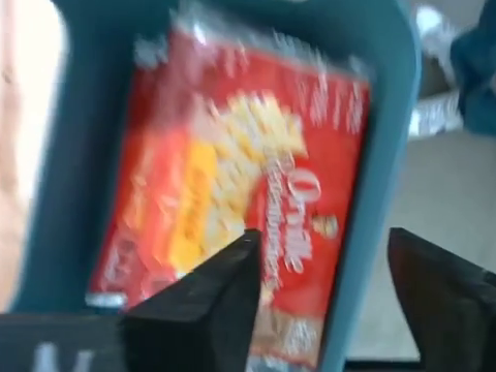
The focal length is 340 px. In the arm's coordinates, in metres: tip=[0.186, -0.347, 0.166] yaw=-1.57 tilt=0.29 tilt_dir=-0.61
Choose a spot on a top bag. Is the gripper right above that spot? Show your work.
Top bag: at (242, 186)
Spot straight below the gripper: (293, 210)
Error right in the image ≈ -0.026 m
Error up in the image ≈ 0.013 m
Image right, in the arm's axes = (cos(yaw), sin(yaw)) = (cos(-1.57), sin(-1.57)) = (0.001, -1.000)
Image up, in the arm's axes = (-sin(yaw), cos(yaw)) = (1.000, 0.001)
Move = error right · image right + error up · image up = -0.026 · (0.001, -1.000) + 0.013 · (1.000, 0.001) = (0.013, 0.026) m
Target = tip + move = (0.186, -0.347) + (0.013, 0.026) = (0.199, -0.321) m
Length of the move = √(0.013² + 0.026²) = 0.029 m
Lined up (within 0.02 m)? 0.029 ≥ 0.02, so no
